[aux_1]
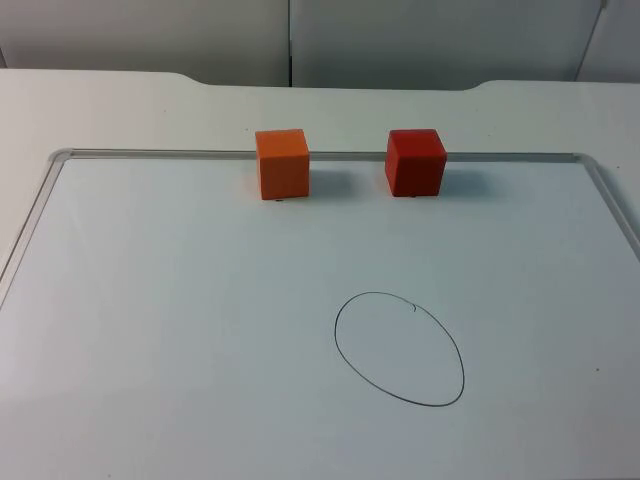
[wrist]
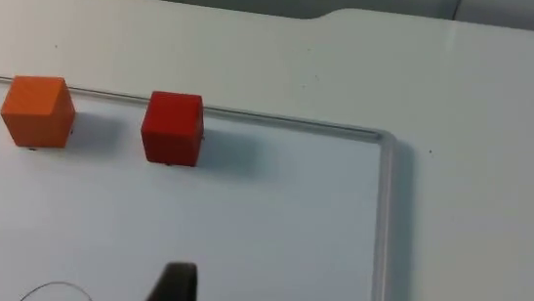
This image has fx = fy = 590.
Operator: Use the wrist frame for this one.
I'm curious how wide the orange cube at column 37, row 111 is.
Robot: 3 inches
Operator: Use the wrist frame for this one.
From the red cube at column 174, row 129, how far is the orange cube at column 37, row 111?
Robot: 5 inches
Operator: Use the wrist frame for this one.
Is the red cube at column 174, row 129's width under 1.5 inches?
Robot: no
